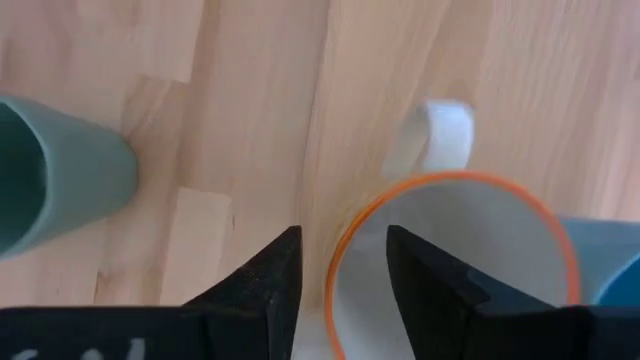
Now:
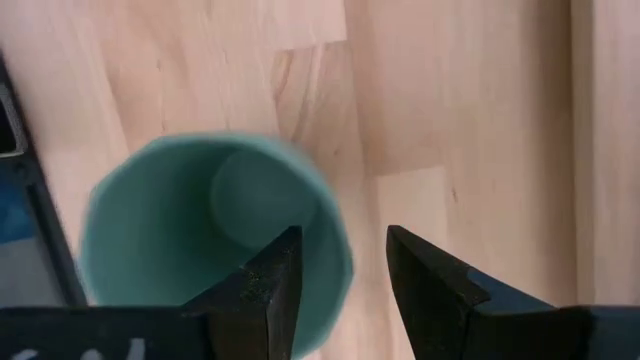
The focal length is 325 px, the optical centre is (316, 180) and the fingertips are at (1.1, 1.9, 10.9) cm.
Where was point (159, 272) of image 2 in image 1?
out of view
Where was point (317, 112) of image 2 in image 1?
[151, 127]
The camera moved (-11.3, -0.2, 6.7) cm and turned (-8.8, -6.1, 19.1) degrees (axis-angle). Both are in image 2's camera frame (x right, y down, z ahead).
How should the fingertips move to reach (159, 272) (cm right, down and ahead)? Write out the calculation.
In image 1: out of view, so can't triangulate
Depth ≈ 13.2 cm
Right of the camera = (x − centre x) × depth ÷ focal length = (159 − 316) × 13.2 ÷ 325 = -6.4 cm
Down from the camera = (y − centre y) × depth ÷ focal length = (272 − 180) × 13.2 ÷ 325 = 3.7 cm
Offset = (right, down, depth) − fingertips = (-6.4, 3.7, 13.2) − (1.1, 1.9, 10.9) = (-7.5, 1.8, 2.3) cm
Between the fingers? no
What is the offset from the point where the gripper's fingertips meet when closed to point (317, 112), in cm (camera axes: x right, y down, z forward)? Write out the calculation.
In image 1: (151, 127)
Lens distortion: small
Without the rotation = (151, 127) rotated by (8.8, 6.1, -19.1) degrees = (173, 130)
Parallax in x = 173 − 317 = -144 px
Pixels from centre = 173 − 316 = -143 px
Depth = (focal length × move right − pixels from centre × move ahead) ÷ parallax = (325 × (-11.3) − (-143) × 6.7) ÷ (-144) = (-3672.5 − (-958.1)) ÷ (-144) = -2714.4 ÷ (-144) = 18.9 cm
Right of the camera = (x − centre x) × depth ÷ focal length = (317 − 316) × 18.9 ÷ 325 = 0.1 cm
Down from the camera = (y − centre y) × depth ÷ focal length = (112 − 180) × 18.9 ÷ 325 = -4.0 cm
Offset = (right, down, depth) − fingertips = (0.1, -4.0, 18.9) − (1.1, 1.9, 10.9) = (-1.0, -5.9, 8.0) cm
Between the fingers? no
